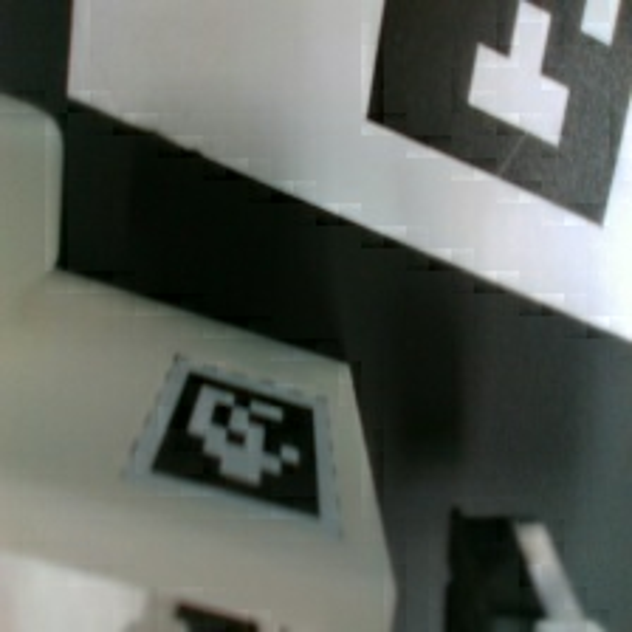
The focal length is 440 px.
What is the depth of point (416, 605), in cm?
9.7
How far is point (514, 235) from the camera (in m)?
0.086
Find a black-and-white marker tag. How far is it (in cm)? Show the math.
Position in the image: (213, 430)
Edge pixels: (153, 417), (332, 466)
Size in pixels = √((332 − 153)² + (466 − 417)²) = 186 px
Real size ≈ 2.4 cm
Distance from the camera = focal length × real size / size in pixels = 440 × 2.4 / 186 = 5.7 cm
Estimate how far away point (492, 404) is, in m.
0.091
